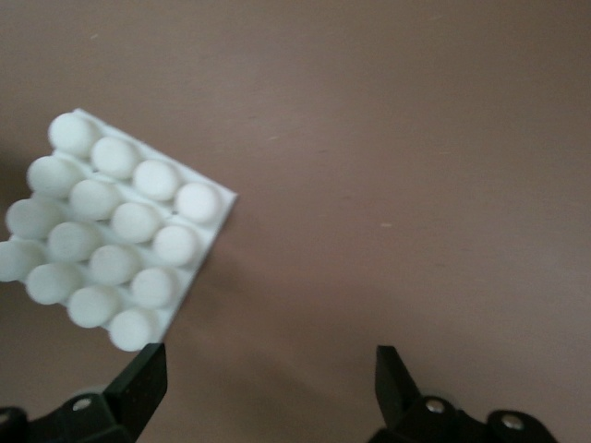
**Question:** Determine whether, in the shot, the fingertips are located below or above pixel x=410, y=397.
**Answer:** Above.

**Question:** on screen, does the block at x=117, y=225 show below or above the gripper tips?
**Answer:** Above.

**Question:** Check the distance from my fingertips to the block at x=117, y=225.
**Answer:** 14.3 centimeters.

